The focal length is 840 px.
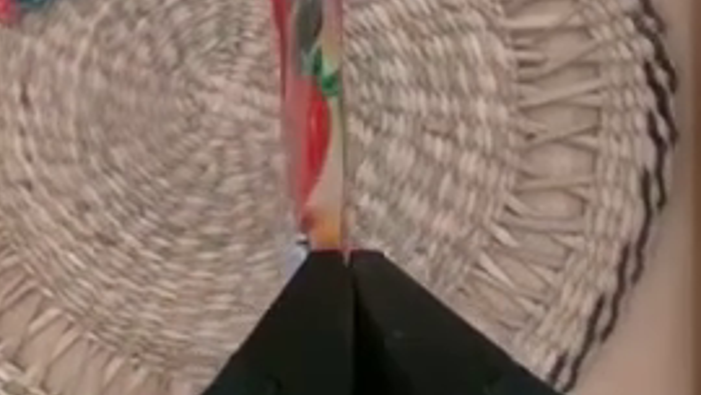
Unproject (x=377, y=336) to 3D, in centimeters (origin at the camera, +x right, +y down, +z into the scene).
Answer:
(0.2, 1.4, 8.6)

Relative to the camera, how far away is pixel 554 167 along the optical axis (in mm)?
368

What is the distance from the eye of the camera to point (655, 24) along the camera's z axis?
14.59 inches

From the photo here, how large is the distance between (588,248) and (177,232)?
177 mm

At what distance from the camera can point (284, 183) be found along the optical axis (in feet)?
1.221

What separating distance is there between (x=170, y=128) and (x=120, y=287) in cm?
7.6

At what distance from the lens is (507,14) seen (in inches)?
14.77

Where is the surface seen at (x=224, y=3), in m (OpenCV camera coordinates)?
(-0.059, -0.090, 0.385)

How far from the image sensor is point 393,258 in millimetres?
369

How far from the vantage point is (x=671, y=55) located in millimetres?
370

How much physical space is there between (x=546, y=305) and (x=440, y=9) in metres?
0.136

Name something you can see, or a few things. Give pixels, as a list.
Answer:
- thin red strip (315,97)

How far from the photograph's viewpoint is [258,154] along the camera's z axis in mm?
377

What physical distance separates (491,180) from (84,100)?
0.191 metres

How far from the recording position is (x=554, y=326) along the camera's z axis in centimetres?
35.9
